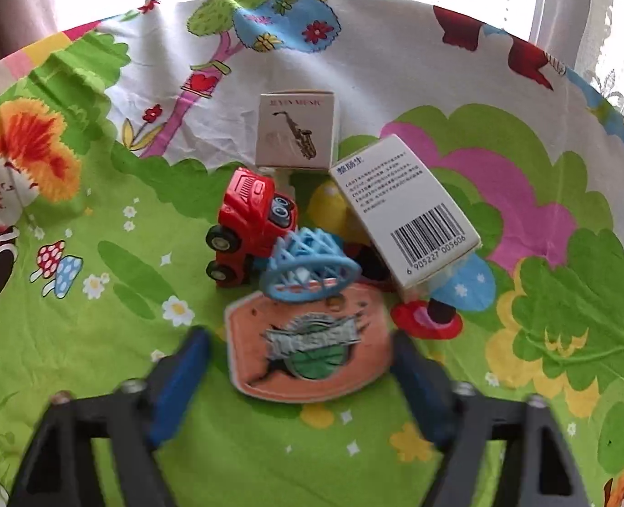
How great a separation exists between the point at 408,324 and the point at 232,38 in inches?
10.16

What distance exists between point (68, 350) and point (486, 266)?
0.239m

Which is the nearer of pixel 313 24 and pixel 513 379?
pixel 513 379

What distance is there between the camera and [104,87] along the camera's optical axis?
0.157 m

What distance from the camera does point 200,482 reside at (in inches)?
3.04

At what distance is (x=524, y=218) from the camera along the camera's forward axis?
138 millimetres

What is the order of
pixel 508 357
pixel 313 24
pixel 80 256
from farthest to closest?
pixel 313 24, pixel 80 256, pixel 508 357

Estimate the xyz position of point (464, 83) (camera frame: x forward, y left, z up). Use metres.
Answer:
(0.147, -0.107, 0.118)

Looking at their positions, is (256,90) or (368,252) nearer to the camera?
(368,252)

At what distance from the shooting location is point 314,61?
17.1cm

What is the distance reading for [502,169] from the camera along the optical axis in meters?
0.143

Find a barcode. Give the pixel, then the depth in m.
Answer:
[428,234], 0.104 m

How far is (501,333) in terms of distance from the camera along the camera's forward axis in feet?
0.396

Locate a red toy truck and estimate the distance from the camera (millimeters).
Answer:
(250,225), 103 millimeters

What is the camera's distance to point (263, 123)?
133 millimetres

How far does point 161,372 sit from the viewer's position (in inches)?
3.05

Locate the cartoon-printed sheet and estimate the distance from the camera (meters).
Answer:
(82,291), 0.126 meters

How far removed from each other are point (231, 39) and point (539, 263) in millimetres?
291

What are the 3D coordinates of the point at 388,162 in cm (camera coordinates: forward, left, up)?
(11.9, -3.5, 4.1)

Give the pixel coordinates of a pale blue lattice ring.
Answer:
(312, 268)

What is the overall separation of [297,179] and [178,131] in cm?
10.3

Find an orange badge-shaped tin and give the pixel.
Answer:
(309,346)
